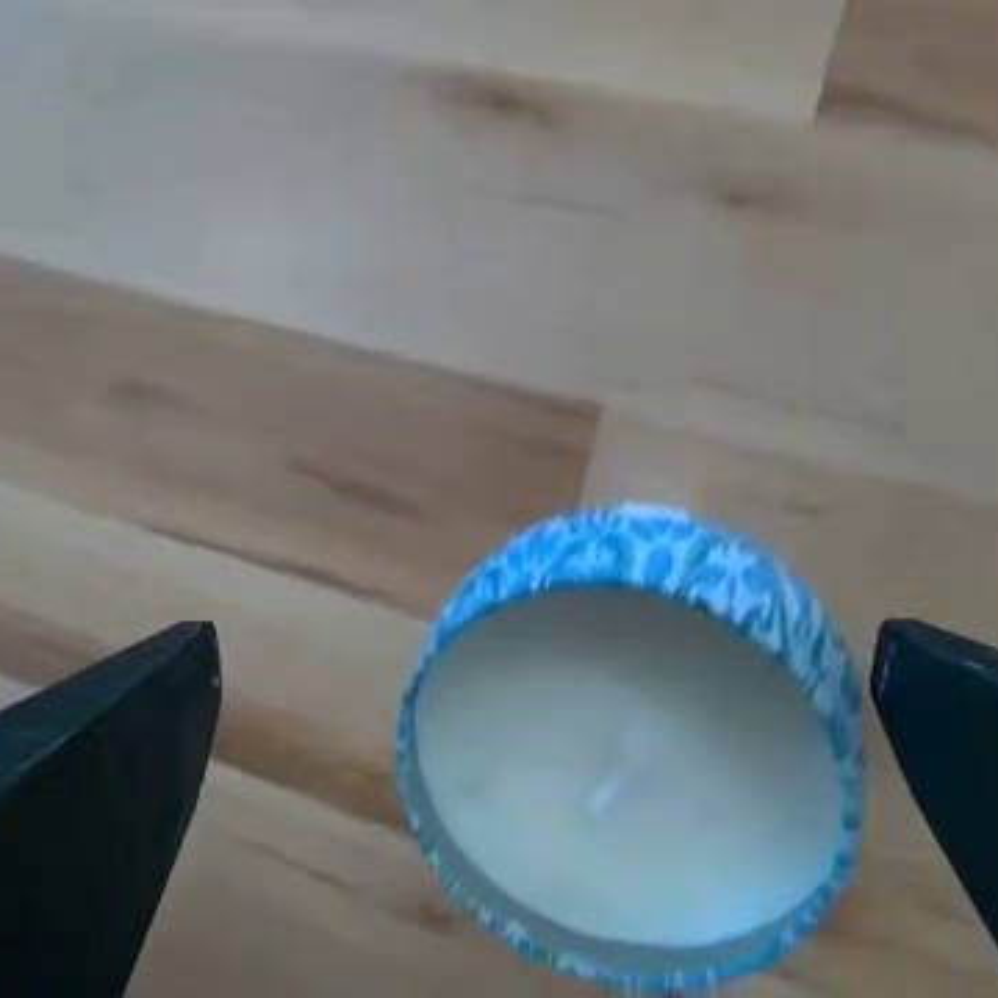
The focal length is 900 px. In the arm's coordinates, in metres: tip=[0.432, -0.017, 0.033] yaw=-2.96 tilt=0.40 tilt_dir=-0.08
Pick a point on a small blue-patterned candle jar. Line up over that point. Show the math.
Small blue-patterned candle jar: pixel (630, 747)
Going straight down, the gripper lands at: (566, 650)
Gap right in the picture ≈ 0.008 m
Gap up in the picture ≈ -0.012 m
Picture right, in the arm's axes = (cos(yaw), sin(yaw)) = (cos(-2.96), sin(-2.96)) = (-0.984, -0.181)
Picture up, in the arm's axes = (-sin(yaw), cos(yaw)) = (0.181, -0.984)
Move = gap right × picture right + gap up × picture up = 0.008 × (-0.984, -0.181) + (-0.012) × (0.181, -0.984) = (-0.010, 0.010) m
Goal = tip + move = (0.432, -0.017) + (-0.010, 0.010) = (0.422, -0.007) m
Distance to move = √((-0.010)² + 0.010²) = 0.014 m
Already lined up (within 0.02 m)? 0.014 < 0.02, so yes
